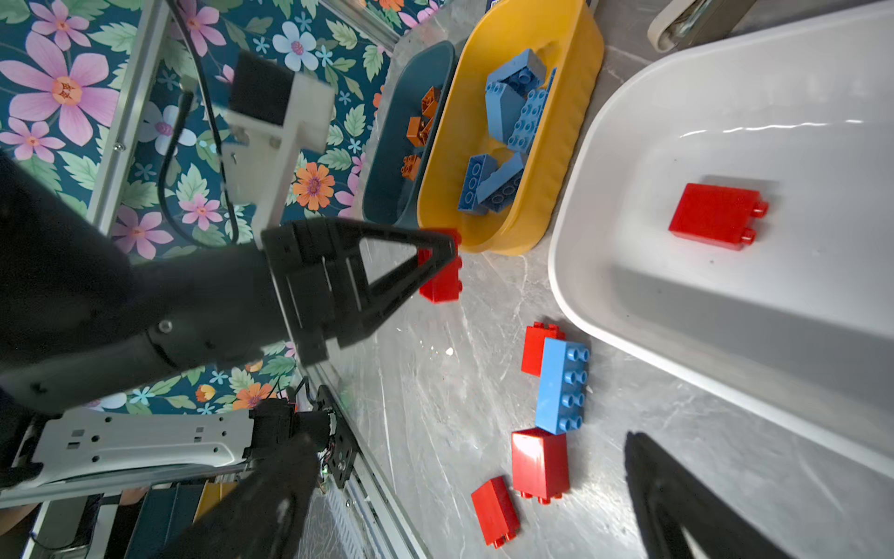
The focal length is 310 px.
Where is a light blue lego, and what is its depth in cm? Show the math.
Position in the image: (566, 356)
Opposite edges: (539, 385), (584, 390)
Apparent size = sqrt((584 - 539)^2 + (390 - 385)^2) = 45 px
Real size: about 3.7 cm
Depth = focal length * real size / apparent size = 310 * 3.7 / 45 = 25.5 cm
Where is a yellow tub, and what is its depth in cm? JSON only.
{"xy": [554, 28], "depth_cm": 30.4}
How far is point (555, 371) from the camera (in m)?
0.238
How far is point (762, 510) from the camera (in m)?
0.167
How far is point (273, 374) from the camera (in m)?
0.839
